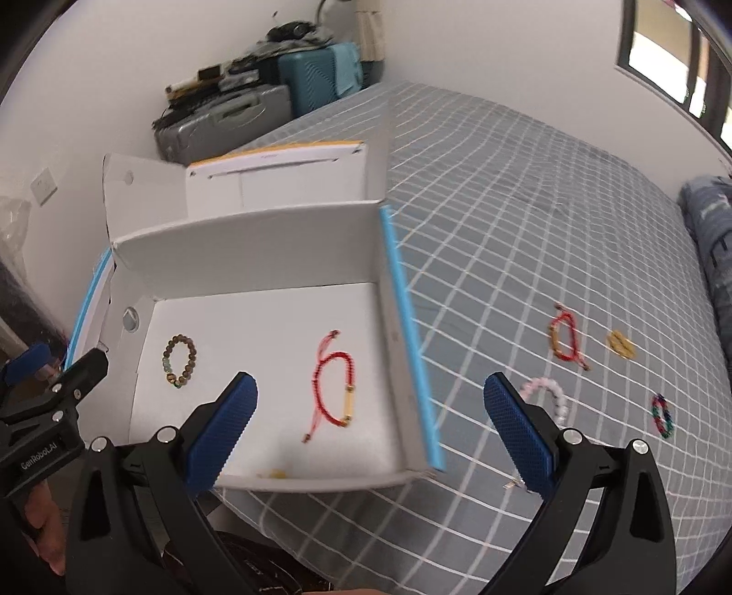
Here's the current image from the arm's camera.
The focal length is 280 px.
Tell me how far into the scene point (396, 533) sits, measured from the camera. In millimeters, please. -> 185 millimeters
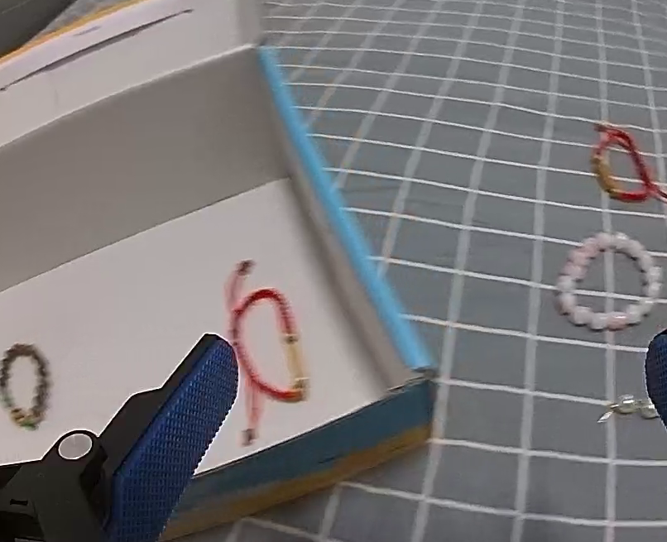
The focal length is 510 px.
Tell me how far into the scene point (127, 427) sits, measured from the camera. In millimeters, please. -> 85 millimeters
